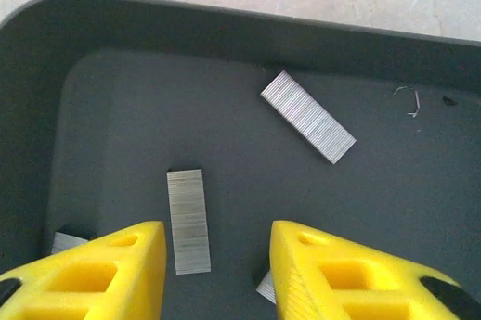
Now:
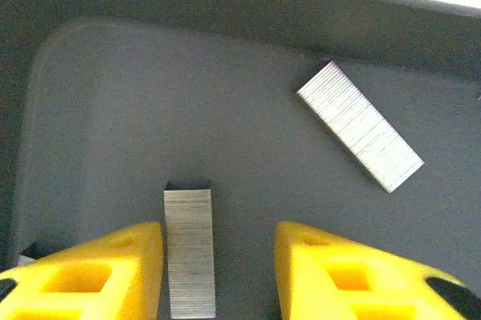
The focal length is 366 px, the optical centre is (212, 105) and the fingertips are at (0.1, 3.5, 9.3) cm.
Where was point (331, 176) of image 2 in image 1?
[289, 155]
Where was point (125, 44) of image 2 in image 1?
[132, 66]
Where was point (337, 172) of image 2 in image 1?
[293, 151]
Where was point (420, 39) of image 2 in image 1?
[345, 52]
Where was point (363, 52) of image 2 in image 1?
[305, 62]
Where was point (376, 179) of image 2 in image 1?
[322, 154]
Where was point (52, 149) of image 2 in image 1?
[78, 149]
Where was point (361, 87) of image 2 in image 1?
[306, 88]
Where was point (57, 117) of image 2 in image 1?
[81, 124]
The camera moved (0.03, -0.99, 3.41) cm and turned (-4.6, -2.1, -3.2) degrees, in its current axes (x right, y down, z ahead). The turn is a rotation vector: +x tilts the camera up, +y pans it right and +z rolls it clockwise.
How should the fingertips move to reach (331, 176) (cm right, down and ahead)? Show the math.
Match in image 1: (289, 155)
Lens distortion: small
Without the rotation = (289, 155) rotated by (4.6, 2.1, 3.2) degrees = (300, 130)
Parallax in y = 130 − 176 = -46 px
Pixels from centre = 130 − 105 = 25 px
Depth = (focal length × move down − pixels from centre × move ahead) / parallax = (366 × (-0.99) − 25 × 3.41) / (-46) = (-362.34 − 85.25) / (-46) = -447.59 / (-46) = 9.7 cm
Right of the camera = (x − centre x) × depth / focal length = (331 − 212) × 9.7 / 366 = 3.2 cm
Down from the camera = (y − centre y) × depth / focal length = (176 − 105) × 9.7 / 366 = 1.9 cm
Offset = (right, down, depth) − fingertips = (3.2, 1.9, 9.7) − (0.1, 3.5, 9.3) = (3.1, -1.6, 0.4) cm
Between the fingers? maybe
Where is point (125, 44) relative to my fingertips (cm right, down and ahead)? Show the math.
Match in image 1: (132, 66)
Lens distortion: small
Without the rotation = (132, 66) rotated by (4.6, 2.1, 3.2) degrees = (148, 32)
Parallax in x = 148 − 125 = 23 px
Pixels from centre = 148 − 212 = -64 px
Depth = (focal length × move right − pixels from centre × move ahead) / parallax = (366 × 0.03 − (-64) × 3.41) / 23 = (10.98 − (-218.24)) / 23 = 229.22 / 23 = 10.0 cm
Right of the camera = (x − centre x) × depth / focal length = (125 − 212) × 10.0 / 366 = -2.4 cm
Down from the camera = (y − centre y) × depth / focal length = (44 − 105) × 10.0 / 366 = -1.7 cm
Offset = (right, down, depth) − fingertips = (-2.4, -1.7, 10.0) − (0.1, 3.5, 9.3) = (-2.5, -5.2, 0.7) cm
Between the fingers? no
